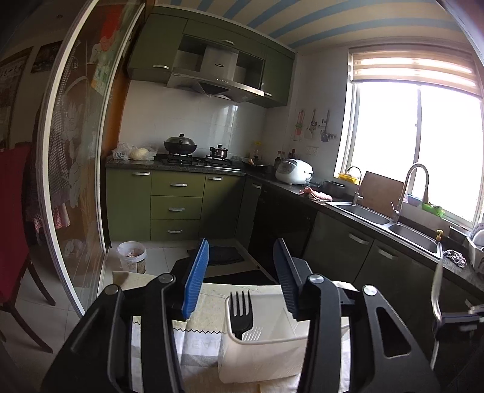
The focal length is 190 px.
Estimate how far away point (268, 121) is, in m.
2.237
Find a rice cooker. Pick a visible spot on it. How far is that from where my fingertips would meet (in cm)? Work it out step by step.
Where the fingertips would meet: pixel (240, 246), depth ~ 13.1 cm
Rice cooker: pixel (291, 171), depth ~ 147.6 cm
Ahead = object depth - fingertip depth = 147.6 - 13.1 = 134.5 cm
Right of the fingertips ~ 41.6 cm
Down from the fingertips ~ -25.5 cm
Distance = sqrt(ahead**2 + right**2 + down**2) = sqrt(134.5**2 + 41.6**2 + (-25.5)**2) = 143.1 cm
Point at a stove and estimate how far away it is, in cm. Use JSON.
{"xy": [170, 158], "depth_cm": 164.7}
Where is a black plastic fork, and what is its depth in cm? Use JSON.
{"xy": [242, 322], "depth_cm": 16.2}
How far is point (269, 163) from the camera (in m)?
2.135
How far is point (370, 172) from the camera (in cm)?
122.5
